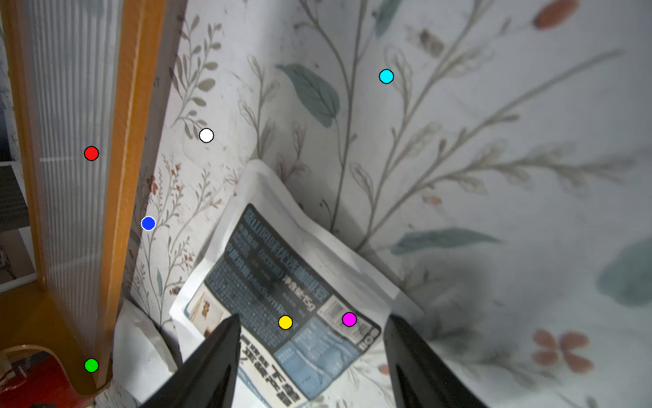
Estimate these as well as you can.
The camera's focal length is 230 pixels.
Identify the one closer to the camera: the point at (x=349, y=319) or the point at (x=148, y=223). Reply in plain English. Between the point at (x=349, y=319) and the point at (x=148, y=223), the one closer to the camera is the point at (x=349, y=319).
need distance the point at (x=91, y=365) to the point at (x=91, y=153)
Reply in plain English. The distance from the point at (x=91, y=365) to the point at (x=91, y=153) is 300mm.
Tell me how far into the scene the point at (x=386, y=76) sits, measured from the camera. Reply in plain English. In this image, the depth of the point at (x=386, y=76) is roughly 80mm.
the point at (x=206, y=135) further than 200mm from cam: no
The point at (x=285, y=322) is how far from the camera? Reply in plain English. The scene depth at the point at (x=285, y=322) is 115mm.
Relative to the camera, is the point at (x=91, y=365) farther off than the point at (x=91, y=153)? yes
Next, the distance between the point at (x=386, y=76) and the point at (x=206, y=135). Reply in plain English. The point at (x=206, y=135) lies at a distance from the point at (x=386, y=76) of about 102mm.
